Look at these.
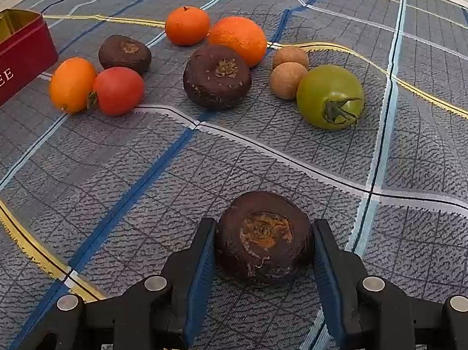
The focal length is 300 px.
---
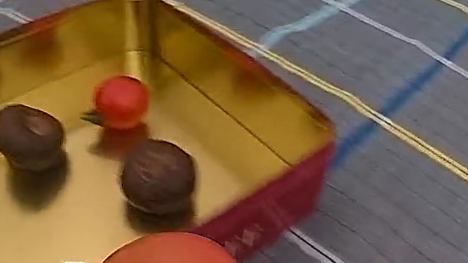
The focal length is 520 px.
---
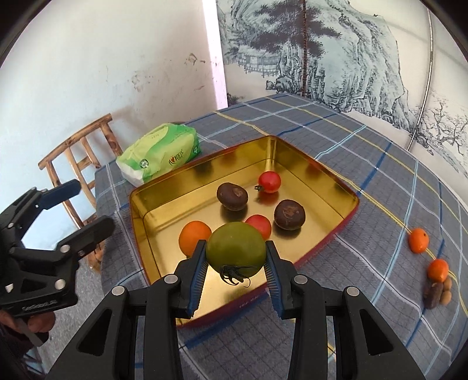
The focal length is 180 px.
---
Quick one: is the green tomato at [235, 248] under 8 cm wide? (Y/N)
Y
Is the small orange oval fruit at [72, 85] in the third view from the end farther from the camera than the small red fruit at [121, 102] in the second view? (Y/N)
N
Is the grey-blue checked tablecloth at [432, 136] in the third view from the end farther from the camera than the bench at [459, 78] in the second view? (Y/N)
N
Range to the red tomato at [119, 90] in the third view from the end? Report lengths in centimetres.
approx. 16.7 cm
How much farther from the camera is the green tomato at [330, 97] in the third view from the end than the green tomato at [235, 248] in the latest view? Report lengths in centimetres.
5.4 cm
